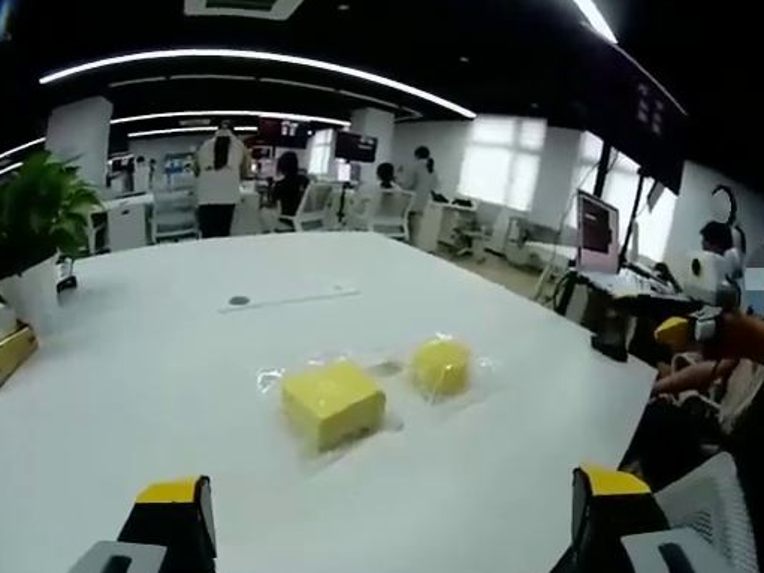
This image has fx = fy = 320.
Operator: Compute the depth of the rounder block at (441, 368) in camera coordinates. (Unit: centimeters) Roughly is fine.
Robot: Its depth is about 39 centimeters.
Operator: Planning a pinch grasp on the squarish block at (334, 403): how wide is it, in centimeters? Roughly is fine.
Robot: Maybe 10 centimeters.
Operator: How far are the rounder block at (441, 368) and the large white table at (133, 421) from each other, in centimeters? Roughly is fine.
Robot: Best guess: 37 centimeters.
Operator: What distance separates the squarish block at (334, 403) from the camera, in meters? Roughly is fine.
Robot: Around 0.29 meters.
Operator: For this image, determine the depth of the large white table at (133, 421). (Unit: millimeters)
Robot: Somewhere near 246 millimeters.
